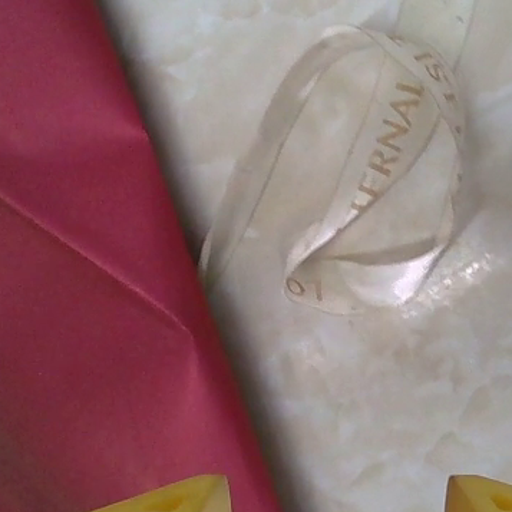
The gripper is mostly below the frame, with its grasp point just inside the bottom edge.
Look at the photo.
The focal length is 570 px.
- Does reaching the paper at (33, 299) mean moving the hand left or right?
A: left
B: right
- A
- Could you estimate how far the paper at (33, 299) is from the camera?
A: 14 inches
B: 10 inches
- B
